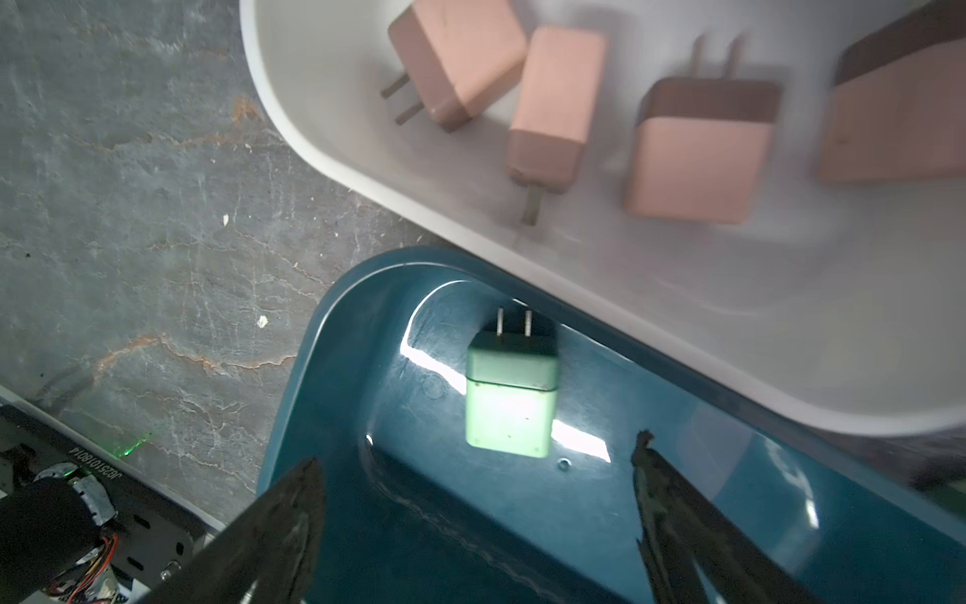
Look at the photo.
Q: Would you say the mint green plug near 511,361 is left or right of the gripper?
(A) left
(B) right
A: (B)
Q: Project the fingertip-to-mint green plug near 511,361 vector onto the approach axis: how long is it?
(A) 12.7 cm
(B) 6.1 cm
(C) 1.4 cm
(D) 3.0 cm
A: (B)
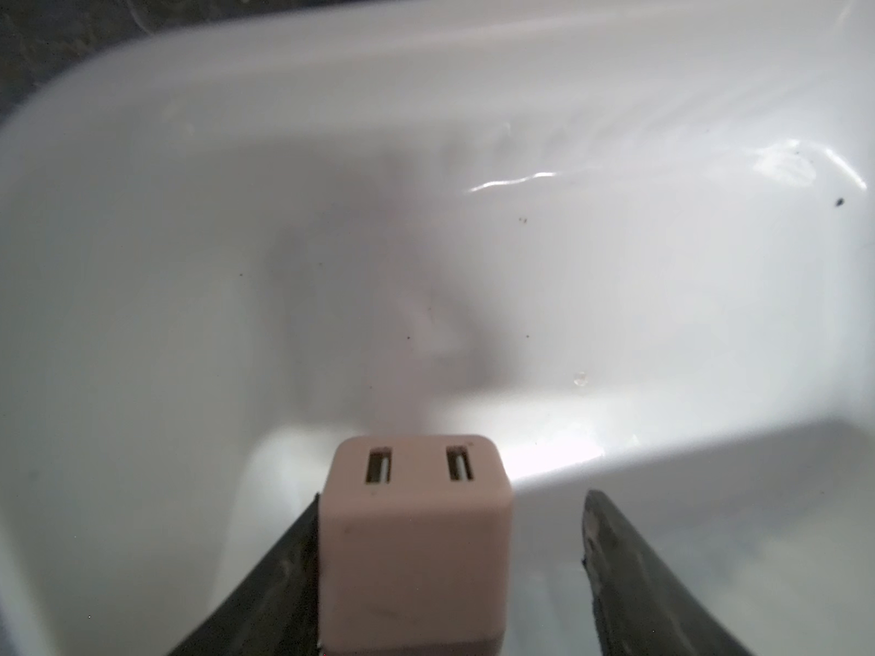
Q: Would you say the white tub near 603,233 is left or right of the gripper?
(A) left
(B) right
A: (B)
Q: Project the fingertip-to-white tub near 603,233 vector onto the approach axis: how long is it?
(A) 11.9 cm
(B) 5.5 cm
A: (B)
